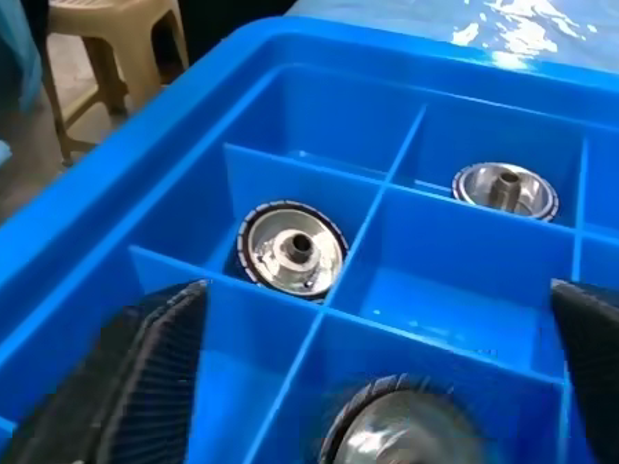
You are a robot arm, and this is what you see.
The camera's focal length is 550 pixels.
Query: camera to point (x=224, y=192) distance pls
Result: It's 178 millimeters away.
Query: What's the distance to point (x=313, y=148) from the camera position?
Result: It's 208 millimeters away.
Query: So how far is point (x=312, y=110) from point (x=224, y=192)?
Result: Approximately 49 millimeters.
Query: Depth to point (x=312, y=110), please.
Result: It's roughly 201 millimeters from the lens.
